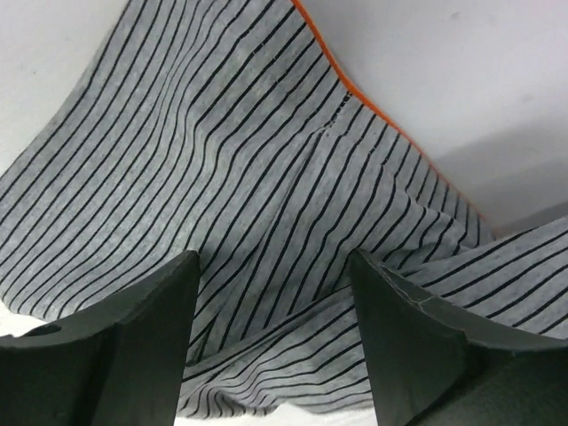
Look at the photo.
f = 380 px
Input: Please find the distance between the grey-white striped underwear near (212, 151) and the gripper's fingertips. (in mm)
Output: 50 mm in a straight line.
